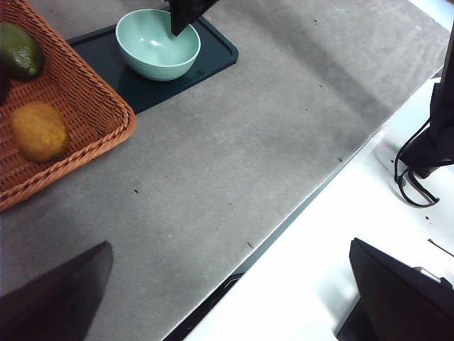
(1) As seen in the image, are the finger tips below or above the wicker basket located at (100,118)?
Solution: Below.
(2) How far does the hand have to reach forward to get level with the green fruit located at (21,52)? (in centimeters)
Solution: Around 31.7 centimeters.
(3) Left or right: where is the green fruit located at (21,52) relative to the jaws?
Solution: Left.
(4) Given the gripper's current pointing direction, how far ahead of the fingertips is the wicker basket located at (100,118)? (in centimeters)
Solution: Around 30.6 centimeters.
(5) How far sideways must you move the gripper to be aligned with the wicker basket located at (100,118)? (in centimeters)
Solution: Left by 17.0 centimeters.
